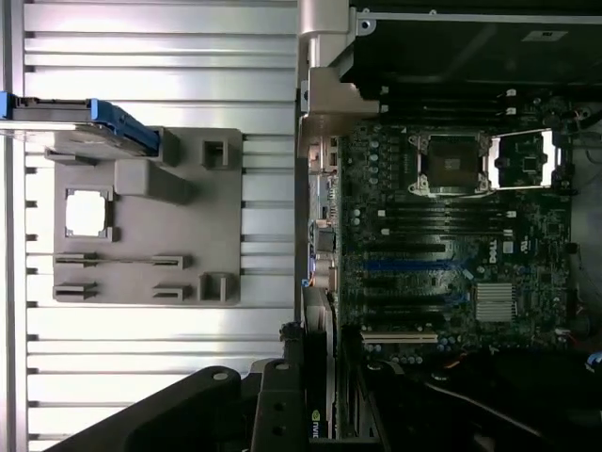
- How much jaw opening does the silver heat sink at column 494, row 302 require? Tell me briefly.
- Just about 1.8 inches.
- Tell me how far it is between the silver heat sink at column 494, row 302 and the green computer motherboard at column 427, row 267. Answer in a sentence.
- It's about 3.4 inches.
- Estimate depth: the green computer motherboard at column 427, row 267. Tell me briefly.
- Roughly 16.7 inches.
